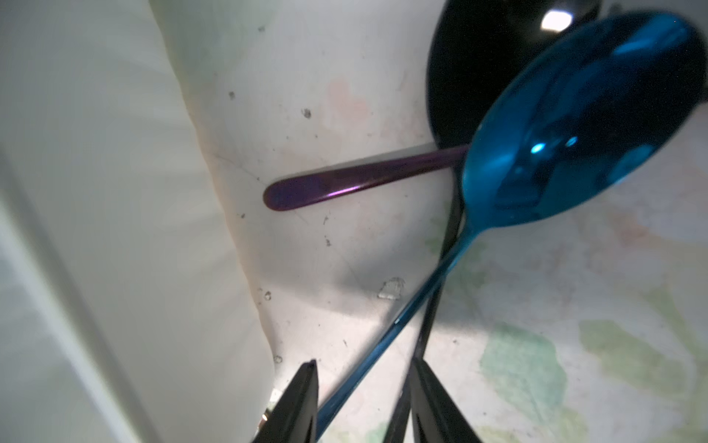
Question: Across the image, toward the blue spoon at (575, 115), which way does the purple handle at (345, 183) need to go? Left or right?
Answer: Right

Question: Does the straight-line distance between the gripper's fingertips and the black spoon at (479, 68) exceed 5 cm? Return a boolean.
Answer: True

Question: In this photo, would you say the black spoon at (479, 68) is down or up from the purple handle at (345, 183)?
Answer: Up

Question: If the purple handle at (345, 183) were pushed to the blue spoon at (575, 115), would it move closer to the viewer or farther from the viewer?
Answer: Closer

